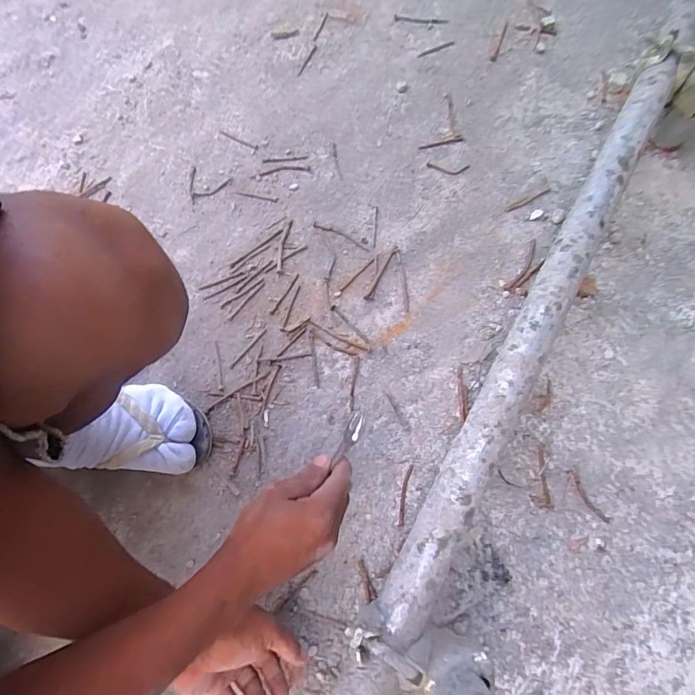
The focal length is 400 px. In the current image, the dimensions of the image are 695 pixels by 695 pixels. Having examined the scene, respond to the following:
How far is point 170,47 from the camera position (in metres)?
0.776

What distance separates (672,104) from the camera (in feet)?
1.968

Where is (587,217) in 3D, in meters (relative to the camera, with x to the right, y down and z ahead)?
(0.290, -0.157, 0.489)

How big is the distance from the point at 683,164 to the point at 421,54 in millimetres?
484

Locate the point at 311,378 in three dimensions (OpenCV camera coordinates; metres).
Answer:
(-0.049, 0.043, 0.553)

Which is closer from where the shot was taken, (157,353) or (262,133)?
(157,353)

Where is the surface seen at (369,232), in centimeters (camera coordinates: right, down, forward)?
(3.3, -17.8, 62.7)

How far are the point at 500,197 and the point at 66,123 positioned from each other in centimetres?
76.7

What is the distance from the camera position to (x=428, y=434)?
1.705 ft

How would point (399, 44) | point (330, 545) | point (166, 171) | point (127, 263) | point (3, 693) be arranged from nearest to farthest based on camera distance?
point (127, 263) < point (3, 693) < point (330, 545) < point (166, 171) < point (399, 44)

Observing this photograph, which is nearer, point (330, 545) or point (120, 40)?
point (330, 545)

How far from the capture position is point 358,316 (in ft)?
1.901

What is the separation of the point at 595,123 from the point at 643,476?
0.570 m

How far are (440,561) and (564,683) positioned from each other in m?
0.222

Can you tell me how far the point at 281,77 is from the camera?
0.755 m

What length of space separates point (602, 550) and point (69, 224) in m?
0.595

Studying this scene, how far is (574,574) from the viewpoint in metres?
0.467

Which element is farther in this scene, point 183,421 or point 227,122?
point 227,122

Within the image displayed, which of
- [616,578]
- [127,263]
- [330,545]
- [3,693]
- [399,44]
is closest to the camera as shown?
[127,263]

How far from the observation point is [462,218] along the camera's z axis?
629 mm

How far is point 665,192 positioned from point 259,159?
647mm

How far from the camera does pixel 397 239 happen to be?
2.027ft

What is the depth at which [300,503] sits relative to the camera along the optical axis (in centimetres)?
33.6
